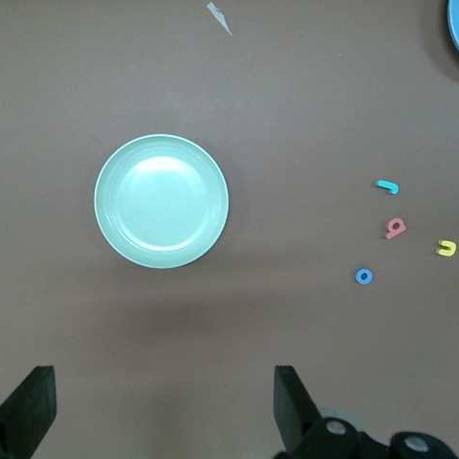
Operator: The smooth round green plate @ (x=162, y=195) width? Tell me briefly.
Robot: The width of the smooth round green plate @ (x=162, y=195) is 196 mm.
